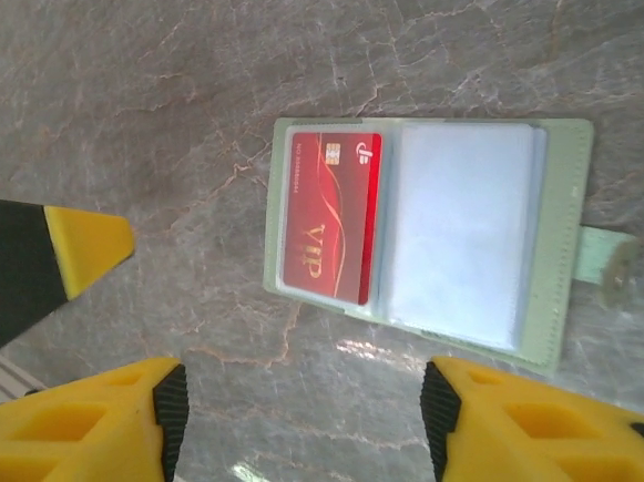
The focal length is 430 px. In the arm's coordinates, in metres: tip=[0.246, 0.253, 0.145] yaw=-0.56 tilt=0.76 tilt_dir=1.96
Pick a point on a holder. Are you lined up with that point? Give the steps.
Holder: pixel (564, 238)
Going straight down, the gripper lands at: (472, 283)
Offset right in the picture: about 0.035 m
Offset up in the picture: about 0.022 m
Picture right, in the arm's axes = (cos(yaw), sin(yaw)) = (cos(-0.56), sin(-0.56)) = (0.847, -0.531)
Picture up, in the arm's axes = (-sin(yaw), cos(yaw)) = (0.531, 0.847)
Move = offset right * picture right + offset up * picture up = 0.035 * (0.847, -0.531) + 0.022 * (0.531, 0.847) = (0.041, 0.000) m
Target = tip + move = (0.246, 0.253) + (0.041, 0.000) = (0.287, 0.253) m
Distance to move = sqrt(0.041^2 + 0.000^2) = 0.041 m
Lined up (within 0.02 m)? 0.041 >= 0.02, so no
